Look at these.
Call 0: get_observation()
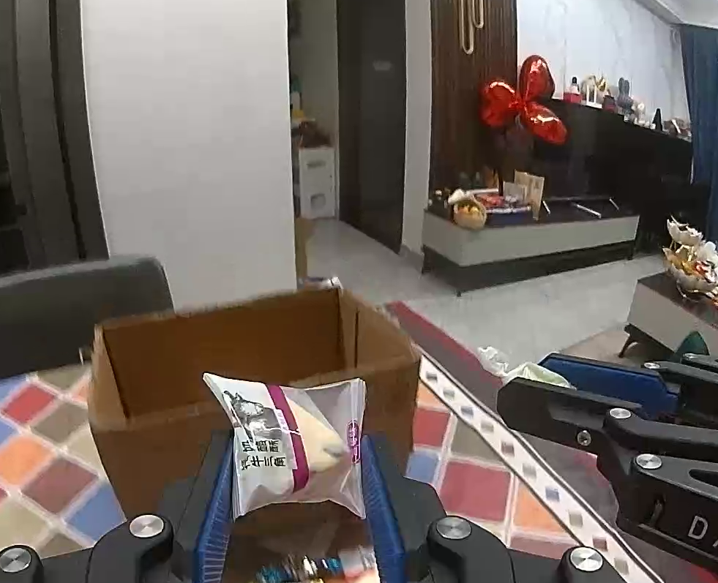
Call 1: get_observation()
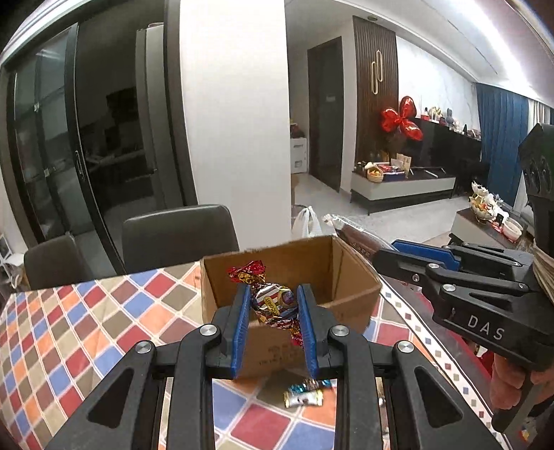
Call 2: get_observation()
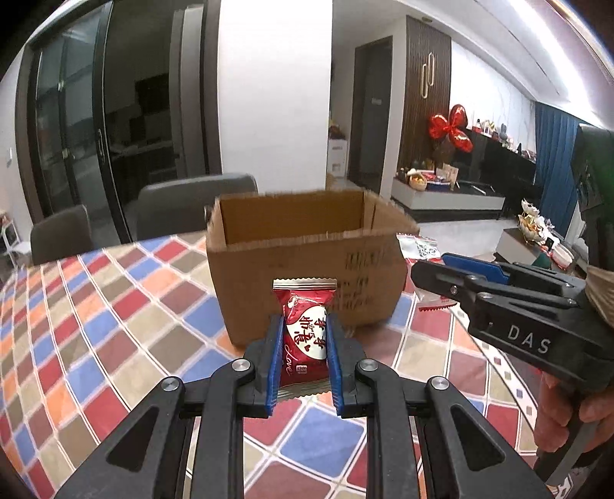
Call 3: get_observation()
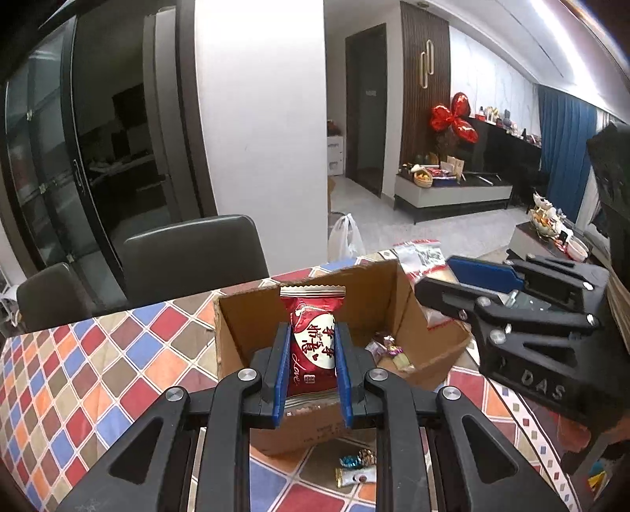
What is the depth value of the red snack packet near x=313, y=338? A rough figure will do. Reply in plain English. It's about 0.1 metres away.
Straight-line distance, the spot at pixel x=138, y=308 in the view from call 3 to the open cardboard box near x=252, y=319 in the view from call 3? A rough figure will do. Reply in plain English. That's roughly 0.3 metres.
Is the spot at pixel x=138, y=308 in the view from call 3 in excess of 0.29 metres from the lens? Yep.
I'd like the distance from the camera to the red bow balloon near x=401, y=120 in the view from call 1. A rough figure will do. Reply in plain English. Maybe 2.0 metres.
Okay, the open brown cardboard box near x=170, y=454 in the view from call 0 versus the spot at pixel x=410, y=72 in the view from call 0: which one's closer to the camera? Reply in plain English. The open brown cardboard box near x=170, y=454 in the view from call 0.
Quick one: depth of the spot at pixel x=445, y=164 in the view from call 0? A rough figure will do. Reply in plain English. Around 2.5 metres.
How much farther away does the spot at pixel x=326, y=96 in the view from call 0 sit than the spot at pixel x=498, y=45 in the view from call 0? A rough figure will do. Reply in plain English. My estimate is 1.1 metres.
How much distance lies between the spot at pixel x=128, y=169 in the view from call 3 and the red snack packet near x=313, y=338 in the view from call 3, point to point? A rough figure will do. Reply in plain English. Roughly 3.4 metres.
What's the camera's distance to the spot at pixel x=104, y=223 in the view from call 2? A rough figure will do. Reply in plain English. That's 1.3 metres.
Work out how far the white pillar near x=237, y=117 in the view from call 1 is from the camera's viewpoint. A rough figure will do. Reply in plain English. The camera is 1.1 metres from the white pillar near x=237, y=117 in the view from call 1.
